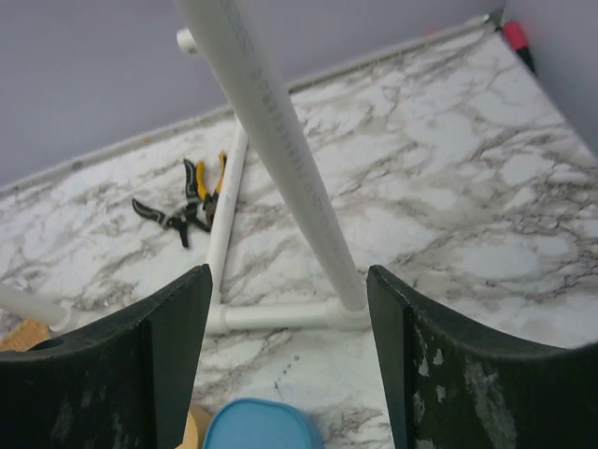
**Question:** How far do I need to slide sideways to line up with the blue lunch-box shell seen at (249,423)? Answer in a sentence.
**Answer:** The side offset from the fingertips to the blue lunch-box shell seen at (249,423) works out to 4.1 cm left.

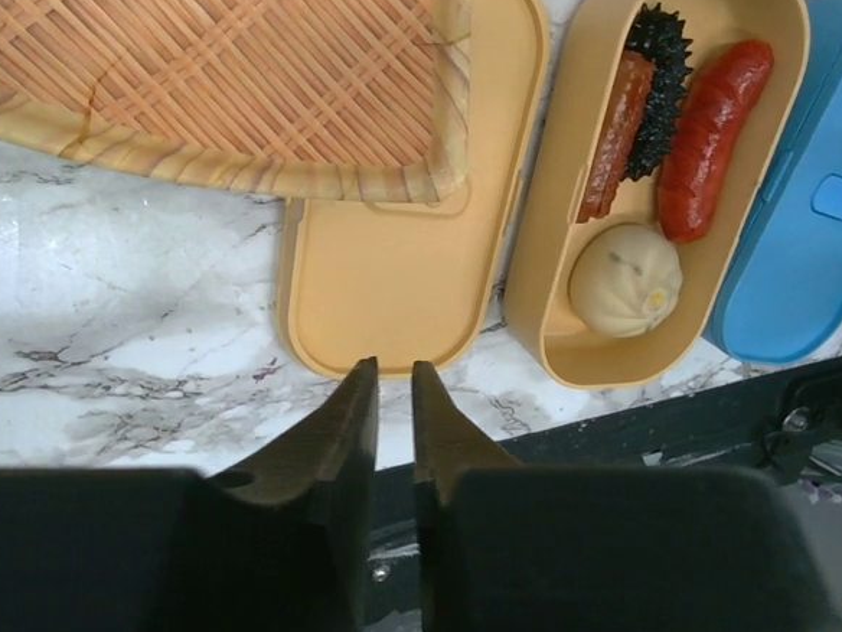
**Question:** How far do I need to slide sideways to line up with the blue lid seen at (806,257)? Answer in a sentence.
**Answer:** The side offset from the fingertips to the blue lid seen at (806,257) works out to 20.6 cm right.

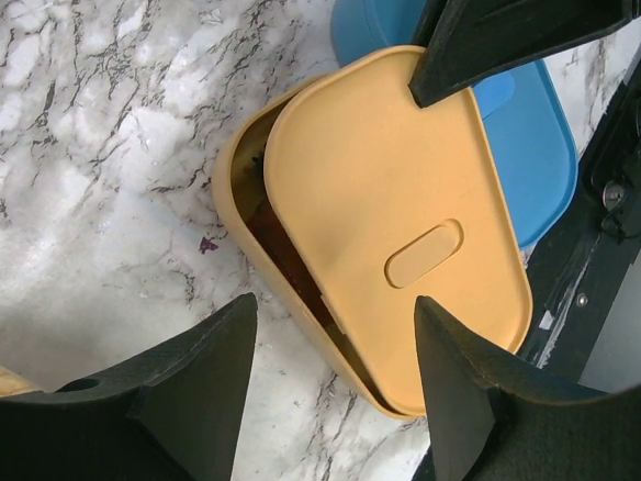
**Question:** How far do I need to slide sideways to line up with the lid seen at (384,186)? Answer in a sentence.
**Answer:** The side offset from the fingertips to the lid seen at (384,186) works out to 2.0 cm right.

